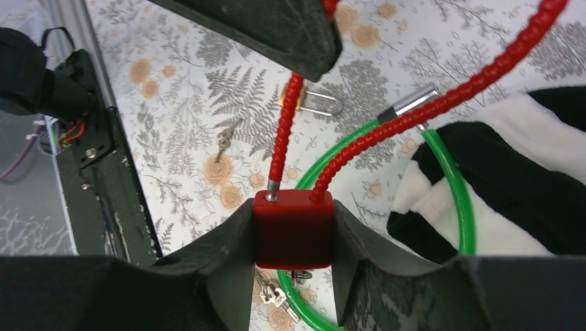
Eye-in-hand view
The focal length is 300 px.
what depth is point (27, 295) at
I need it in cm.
Roughly 3.2 cm.
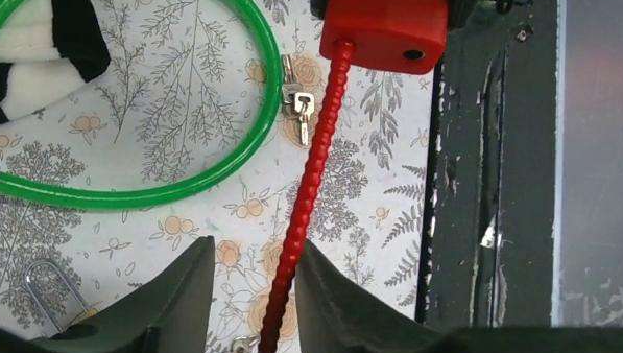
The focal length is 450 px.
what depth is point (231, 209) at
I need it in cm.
Roughly 32.4 cm.
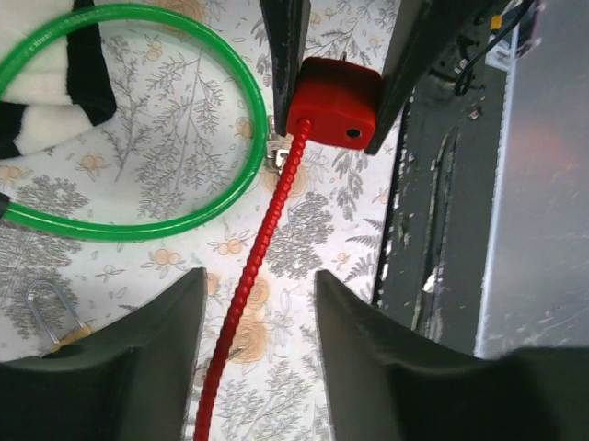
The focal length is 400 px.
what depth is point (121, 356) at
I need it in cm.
Roughly 6.6 cm.
